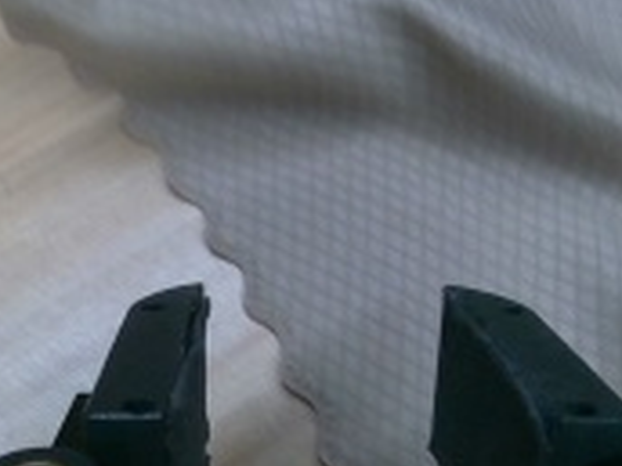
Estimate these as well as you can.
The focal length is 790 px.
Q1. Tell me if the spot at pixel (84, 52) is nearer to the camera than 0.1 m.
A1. No.

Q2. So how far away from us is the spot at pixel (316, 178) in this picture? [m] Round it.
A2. ~0.14 m.

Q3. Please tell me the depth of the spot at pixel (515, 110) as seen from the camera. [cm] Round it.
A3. ~14 cm.

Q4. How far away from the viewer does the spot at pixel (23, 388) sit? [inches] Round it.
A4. ~5 in.

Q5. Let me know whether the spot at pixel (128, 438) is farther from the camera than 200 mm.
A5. No.

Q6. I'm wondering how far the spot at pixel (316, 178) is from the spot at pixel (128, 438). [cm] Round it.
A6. ~8 cm.

